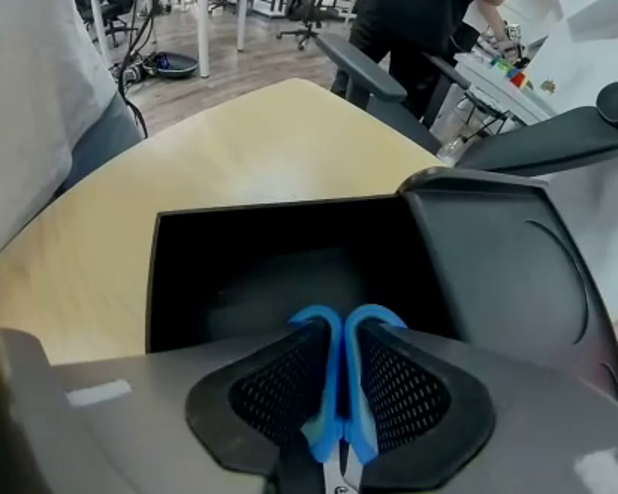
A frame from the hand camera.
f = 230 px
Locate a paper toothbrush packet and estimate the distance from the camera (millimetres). Not found.
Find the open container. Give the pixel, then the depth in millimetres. (241, 273), 152 mm
